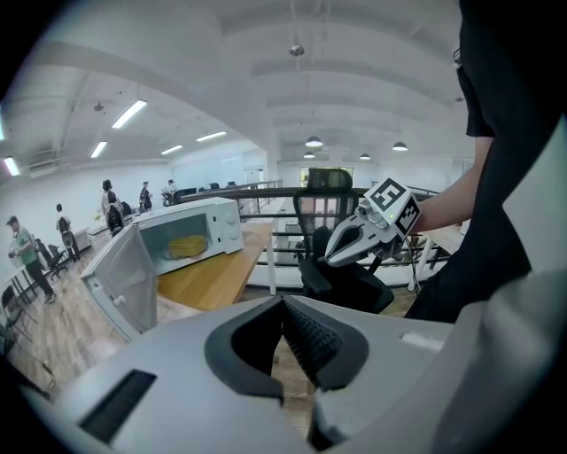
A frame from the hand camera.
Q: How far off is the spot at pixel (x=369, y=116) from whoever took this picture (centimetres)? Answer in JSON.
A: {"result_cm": 295.8}
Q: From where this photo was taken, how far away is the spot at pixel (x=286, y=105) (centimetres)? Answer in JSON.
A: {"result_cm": 303.1}
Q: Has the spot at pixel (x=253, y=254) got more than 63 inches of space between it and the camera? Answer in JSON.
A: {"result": false}
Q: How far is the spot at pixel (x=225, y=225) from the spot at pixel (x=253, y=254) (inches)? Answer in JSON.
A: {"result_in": 7.7}
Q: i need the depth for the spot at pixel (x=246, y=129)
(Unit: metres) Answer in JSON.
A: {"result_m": 2.704}
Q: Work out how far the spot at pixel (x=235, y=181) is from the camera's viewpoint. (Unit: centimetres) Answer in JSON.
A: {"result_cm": 507.7}
